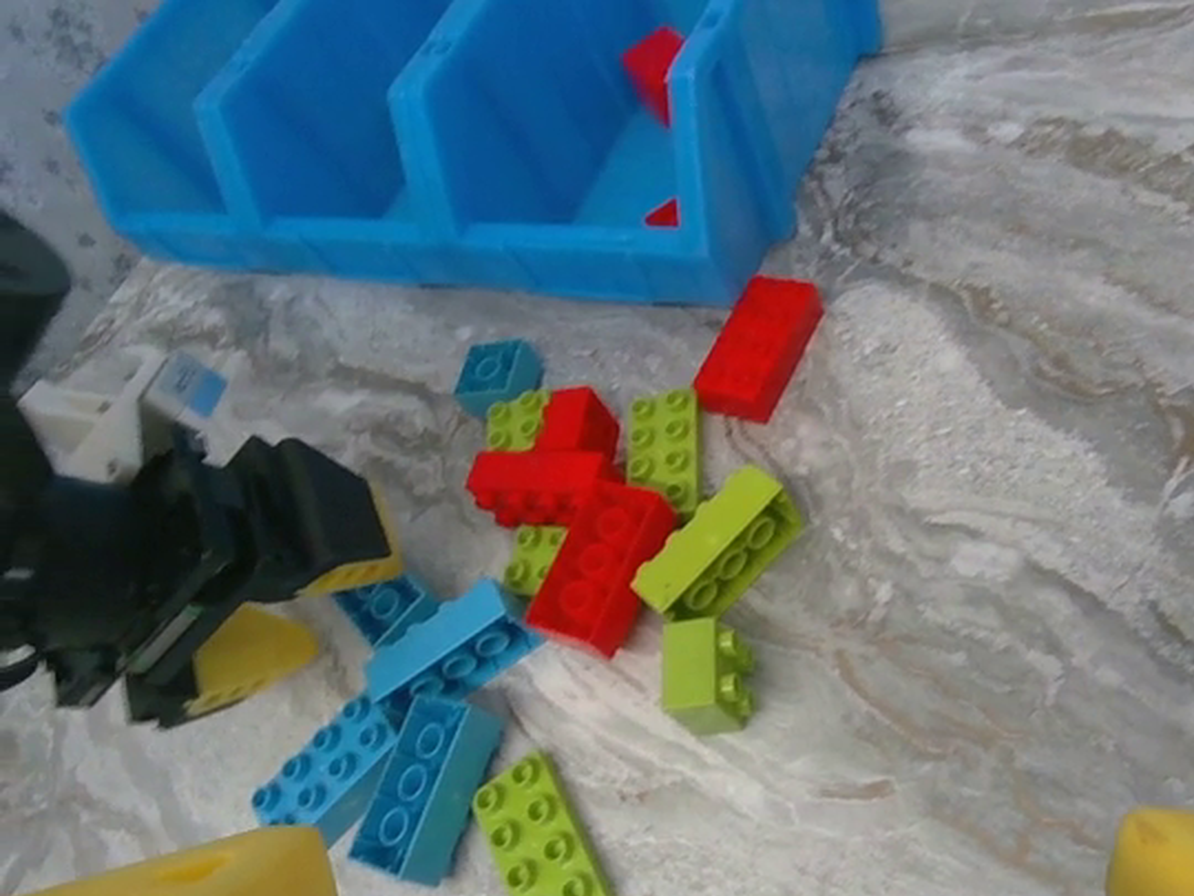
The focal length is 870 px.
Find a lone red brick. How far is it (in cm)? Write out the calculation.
Location: (759, 346)
Edge pixels: (723, 415), (794, 280)
Size in pixels = √((794 − 723)² + (415 − 280)²) = 153 px
True size ≈ 6.7 cm
Depth = focal length × true size ÷ size in pixels = 870 × 6.7 ÷ 153 = 38.1 cm
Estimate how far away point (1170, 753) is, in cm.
25.7
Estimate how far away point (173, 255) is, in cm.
56.3
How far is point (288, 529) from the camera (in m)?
0.30
